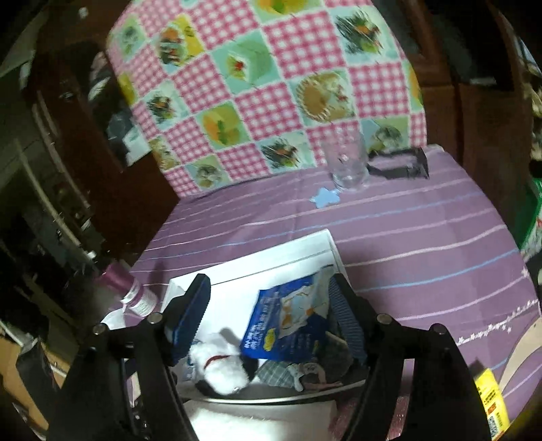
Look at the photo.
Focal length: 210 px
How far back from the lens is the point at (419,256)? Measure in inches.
8.3 inches
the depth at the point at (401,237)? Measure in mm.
244 millimeters
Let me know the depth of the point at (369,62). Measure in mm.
265 millimeters
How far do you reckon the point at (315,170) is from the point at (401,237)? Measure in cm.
28.3 centimeters
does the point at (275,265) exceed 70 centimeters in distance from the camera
no
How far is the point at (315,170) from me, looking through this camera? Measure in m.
0.476 meters
